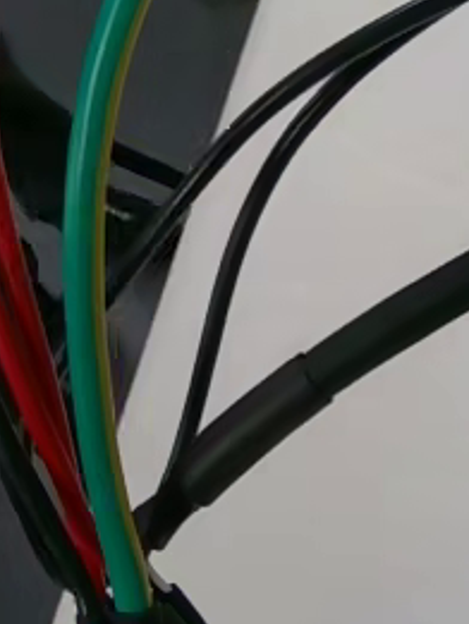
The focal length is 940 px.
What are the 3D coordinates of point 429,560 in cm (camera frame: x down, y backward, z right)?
(10.1, -38.9, 7.9)

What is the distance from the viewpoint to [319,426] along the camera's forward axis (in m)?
0.442

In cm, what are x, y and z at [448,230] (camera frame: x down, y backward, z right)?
(-4.0, -45.9, 10.3)

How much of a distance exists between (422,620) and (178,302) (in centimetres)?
21.1

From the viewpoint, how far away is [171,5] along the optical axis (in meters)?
2.011

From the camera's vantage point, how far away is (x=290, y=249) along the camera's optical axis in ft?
1.623

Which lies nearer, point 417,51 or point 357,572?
point 357,572

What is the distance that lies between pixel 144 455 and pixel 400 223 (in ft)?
0.565

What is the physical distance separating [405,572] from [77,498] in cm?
31.3

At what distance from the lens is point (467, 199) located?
1.519ft

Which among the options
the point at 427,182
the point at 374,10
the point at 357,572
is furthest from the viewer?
the point at 374,10

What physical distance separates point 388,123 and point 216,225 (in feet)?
0.356

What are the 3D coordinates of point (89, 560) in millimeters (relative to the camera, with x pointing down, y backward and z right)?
(27, -101, -16)

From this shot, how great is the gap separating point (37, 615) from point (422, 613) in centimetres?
126.9

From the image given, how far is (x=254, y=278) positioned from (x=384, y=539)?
157mm

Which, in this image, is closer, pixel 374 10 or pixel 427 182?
pixel 427 182

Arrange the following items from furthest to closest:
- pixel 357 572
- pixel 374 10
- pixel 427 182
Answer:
pixel 374 10
pixel 427 182
pixel 357 572

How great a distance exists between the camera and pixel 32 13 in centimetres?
215.2

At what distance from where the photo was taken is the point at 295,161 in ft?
1.718

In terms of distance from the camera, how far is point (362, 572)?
0.398m

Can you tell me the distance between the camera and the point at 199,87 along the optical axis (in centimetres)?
184.8

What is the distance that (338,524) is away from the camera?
16.26 inches
